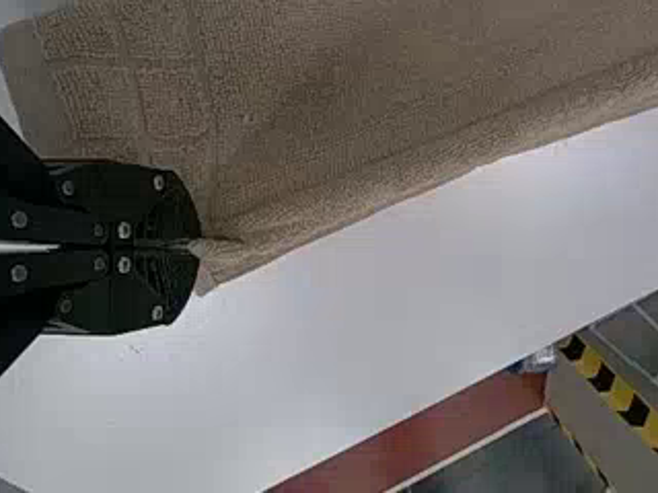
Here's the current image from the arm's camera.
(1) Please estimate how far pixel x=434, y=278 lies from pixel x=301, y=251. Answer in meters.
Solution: My estimate is 0.135 m.
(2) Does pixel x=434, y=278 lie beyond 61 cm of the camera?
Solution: no
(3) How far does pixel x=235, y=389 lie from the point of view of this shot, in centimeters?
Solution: It's about 38.1 cm away.
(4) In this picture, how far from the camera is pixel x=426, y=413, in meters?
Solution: It's about 2.300 m away.
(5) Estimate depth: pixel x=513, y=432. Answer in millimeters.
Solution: It's roughly 2894 mm from the lens.
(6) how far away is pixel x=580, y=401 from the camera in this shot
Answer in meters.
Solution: Depth: 2.245 m.
